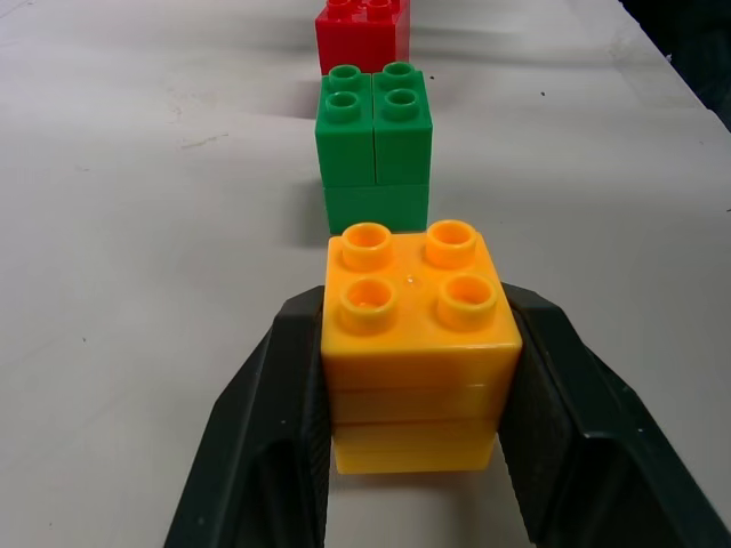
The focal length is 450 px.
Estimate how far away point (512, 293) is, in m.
0.082
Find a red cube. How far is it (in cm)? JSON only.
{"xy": [361, 33], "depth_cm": 17.3}
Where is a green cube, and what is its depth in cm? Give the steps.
Pixel: (344, 126)
Endpoints: (315, 127), (372, 125)
Apparent size = sqrt((372 - 315)**2 + (127 - 125)**2) = 57 px
Real size ~ 1.6 cm
Depth = focal length * real size / apparent size = 450 * 1.6 / 57 = 12.6 cm
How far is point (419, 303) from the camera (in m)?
0.076
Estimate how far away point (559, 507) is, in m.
0.064
